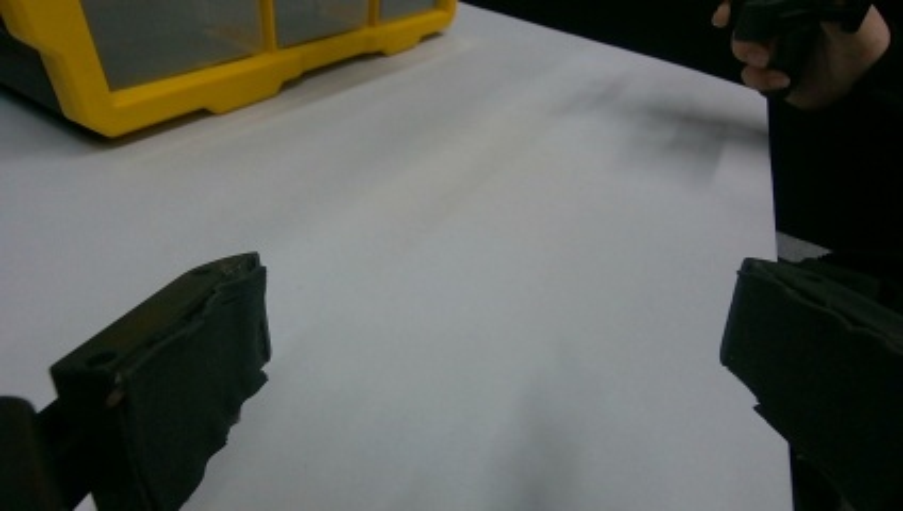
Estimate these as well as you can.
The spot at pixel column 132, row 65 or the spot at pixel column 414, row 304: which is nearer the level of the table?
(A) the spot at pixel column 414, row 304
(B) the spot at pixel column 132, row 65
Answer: (A) the spot at pixel column 414, row 304
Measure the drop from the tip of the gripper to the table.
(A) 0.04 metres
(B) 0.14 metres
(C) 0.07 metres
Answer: (C) 0.07 metres
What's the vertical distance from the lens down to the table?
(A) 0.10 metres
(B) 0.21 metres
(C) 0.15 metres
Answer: (C) 0.15 metres
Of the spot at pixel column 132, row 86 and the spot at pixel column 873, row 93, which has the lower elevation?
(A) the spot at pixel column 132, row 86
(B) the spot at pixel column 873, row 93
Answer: (A) the spot at pixel column 132, row 86
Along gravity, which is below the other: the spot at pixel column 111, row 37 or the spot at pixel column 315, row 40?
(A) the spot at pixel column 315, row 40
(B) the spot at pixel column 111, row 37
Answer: (A) the spot at pixel column 315, row 40
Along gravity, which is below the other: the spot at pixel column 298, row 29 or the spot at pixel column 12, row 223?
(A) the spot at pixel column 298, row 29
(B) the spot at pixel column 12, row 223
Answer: (B) the spot at pixel column 12, row 223
